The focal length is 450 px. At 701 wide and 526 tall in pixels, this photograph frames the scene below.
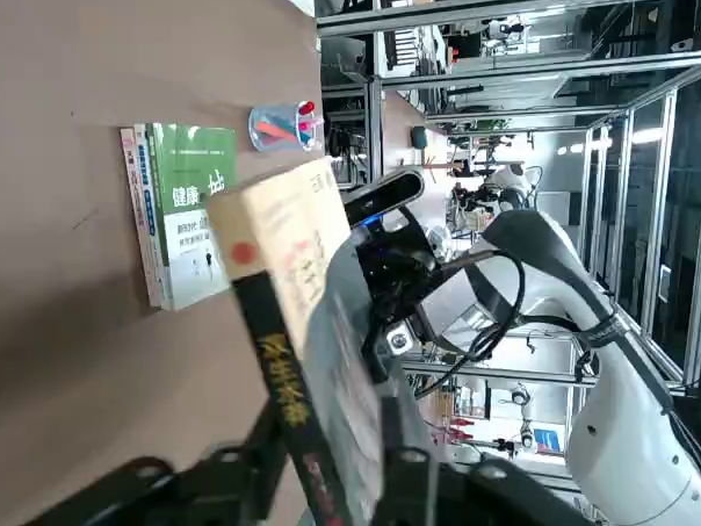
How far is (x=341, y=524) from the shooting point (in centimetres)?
13.6

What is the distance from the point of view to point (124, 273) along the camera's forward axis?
22.14 inches

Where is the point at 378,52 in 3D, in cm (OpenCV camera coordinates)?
(11.1, -81.3, 175.1)

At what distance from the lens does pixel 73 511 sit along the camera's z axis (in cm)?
8.9

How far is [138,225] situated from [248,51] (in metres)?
0.432

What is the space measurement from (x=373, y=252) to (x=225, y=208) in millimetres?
227

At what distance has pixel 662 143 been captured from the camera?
202.8cm

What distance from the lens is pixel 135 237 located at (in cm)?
57.8

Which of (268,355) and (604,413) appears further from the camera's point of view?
(604,413)

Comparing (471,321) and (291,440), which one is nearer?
(291,440)

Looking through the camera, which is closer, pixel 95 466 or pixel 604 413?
pixel 604 413

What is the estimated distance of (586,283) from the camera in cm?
40.0

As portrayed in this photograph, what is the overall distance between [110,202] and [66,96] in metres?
0.119

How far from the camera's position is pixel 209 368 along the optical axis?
732 mm

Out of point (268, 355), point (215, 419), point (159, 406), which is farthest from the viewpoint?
point (215, 419)

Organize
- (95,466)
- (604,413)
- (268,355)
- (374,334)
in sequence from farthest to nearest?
(95,466) > (604,413) > (374,334) > (268,355)

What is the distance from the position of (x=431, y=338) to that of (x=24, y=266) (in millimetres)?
397

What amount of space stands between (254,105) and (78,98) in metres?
0.394

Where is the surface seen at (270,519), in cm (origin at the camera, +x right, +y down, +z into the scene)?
(-16.5, 53.2, 91.8)

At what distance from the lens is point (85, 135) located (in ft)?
1.662

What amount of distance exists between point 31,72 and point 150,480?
19.60 inches

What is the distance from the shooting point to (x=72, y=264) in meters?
0.492

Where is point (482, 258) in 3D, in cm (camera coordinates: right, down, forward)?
(11.0, -0.4, 37.4)
